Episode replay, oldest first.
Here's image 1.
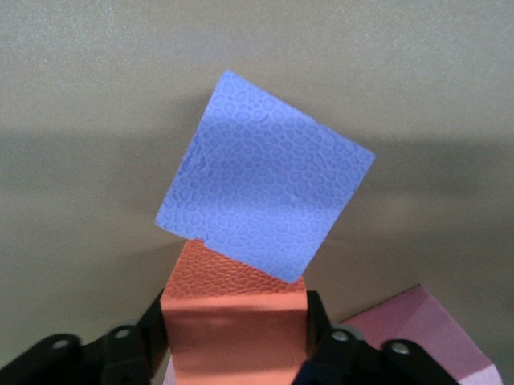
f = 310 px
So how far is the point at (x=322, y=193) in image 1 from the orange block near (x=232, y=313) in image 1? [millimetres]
59
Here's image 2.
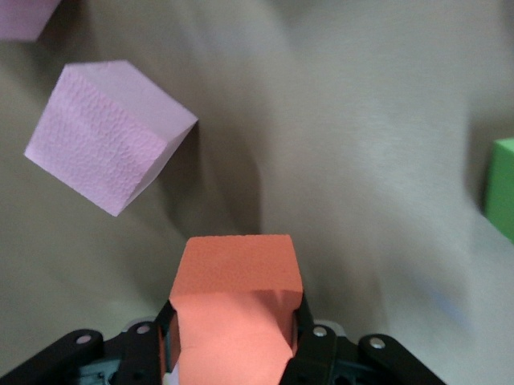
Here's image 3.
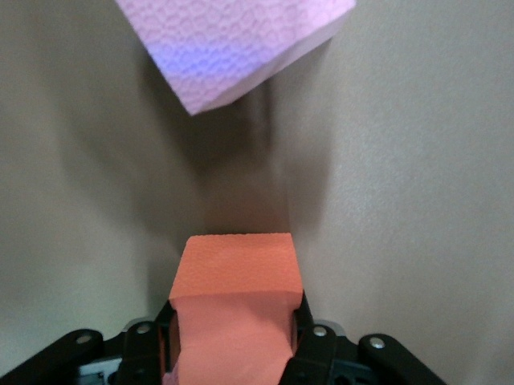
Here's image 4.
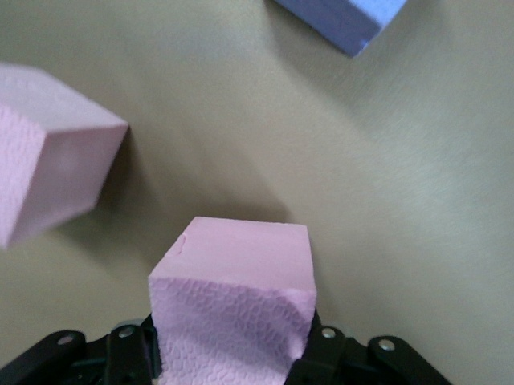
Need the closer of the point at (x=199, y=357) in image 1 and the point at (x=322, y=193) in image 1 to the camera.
point at (x=322, y=193) in image 1
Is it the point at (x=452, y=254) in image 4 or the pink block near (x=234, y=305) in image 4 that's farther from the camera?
point at (x=452, y=254) in image 4
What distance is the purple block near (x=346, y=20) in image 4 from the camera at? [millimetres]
118
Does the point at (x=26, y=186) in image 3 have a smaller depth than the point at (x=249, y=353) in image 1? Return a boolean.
False
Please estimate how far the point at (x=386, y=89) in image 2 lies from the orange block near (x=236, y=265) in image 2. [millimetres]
145
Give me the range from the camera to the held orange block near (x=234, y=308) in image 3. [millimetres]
127
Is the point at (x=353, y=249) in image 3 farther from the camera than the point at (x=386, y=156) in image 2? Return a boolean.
False
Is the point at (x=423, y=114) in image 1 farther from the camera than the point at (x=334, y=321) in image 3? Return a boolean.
False
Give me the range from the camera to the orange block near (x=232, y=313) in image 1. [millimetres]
122
